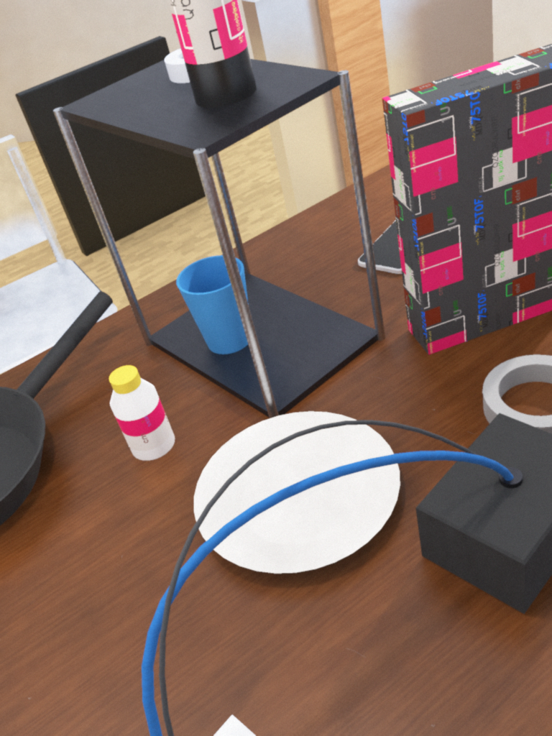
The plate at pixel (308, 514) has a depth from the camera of 70.4 centimetres.
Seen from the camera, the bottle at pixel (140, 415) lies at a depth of 77.1 centimetres.
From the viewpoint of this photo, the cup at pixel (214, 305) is 85.5 centimetres away.
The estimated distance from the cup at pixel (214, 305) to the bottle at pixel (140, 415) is 16.2 centimetres.
